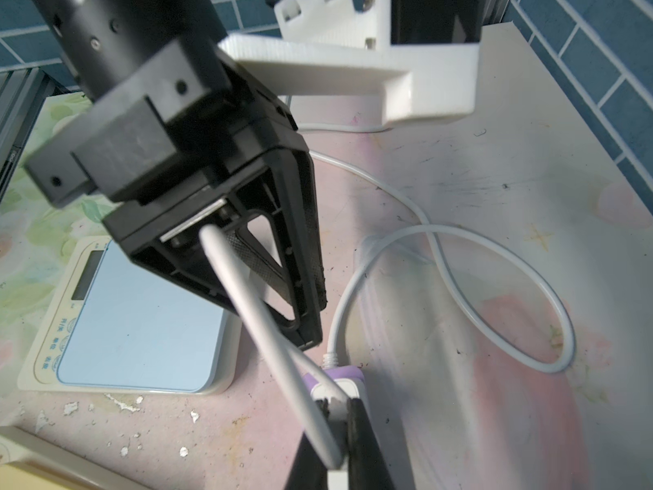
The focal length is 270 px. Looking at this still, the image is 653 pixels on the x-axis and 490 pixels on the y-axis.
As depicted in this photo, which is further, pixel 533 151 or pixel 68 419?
pixel 533 151

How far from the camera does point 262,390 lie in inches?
9.07

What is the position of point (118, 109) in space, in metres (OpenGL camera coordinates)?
(-0.053, 0.032, -0.072)

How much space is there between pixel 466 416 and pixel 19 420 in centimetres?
37.4

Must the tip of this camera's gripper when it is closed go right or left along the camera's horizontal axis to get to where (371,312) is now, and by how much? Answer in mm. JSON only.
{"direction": "right", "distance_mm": 40}

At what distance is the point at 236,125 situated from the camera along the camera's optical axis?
0.085 metres

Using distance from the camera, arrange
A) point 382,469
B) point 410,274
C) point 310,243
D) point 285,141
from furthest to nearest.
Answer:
point 410,274, point 310,243, point 285,141, point 382,469

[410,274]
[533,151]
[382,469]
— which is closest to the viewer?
[382,469]

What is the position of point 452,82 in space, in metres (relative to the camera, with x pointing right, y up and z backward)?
(0.044, 0.053, -0.097)

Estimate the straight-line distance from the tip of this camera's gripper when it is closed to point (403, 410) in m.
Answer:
0.155

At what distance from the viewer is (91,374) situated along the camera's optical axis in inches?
8.42

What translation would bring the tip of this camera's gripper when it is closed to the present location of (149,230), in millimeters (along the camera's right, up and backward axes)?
(-60, 58, 2)

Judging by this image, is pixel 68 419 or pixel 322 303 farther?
pixel 68 419

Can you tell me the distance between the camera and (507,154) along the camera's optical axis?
0.326m

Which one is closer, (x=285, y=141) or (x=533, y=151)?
(x=285, y=141)

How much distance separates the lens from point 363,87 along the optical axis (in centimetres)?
10.0

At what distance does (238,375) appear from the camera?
23.7 cm

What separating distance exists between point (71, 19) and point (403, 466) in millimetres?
279

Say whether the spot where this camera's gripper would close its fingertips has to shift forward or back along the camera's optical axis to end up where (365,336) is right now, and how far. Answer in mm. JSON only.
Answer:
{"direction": "forward", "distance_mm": 150}

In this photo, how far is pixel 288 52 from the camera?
8.3cm

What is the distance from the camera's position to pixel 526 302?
0.817ft

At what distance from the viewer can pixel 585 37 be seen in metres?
0.323

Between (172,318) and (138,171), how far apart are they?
0.187 metres

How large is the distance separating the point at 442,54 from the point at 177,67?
0.270 feet

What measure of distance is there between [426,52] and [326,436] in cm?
11.3

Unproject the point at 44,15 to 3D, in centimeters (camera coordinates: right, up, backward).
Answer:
(-8.5, 6.5, -8.6)

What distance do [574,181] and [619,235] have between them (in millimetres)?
67
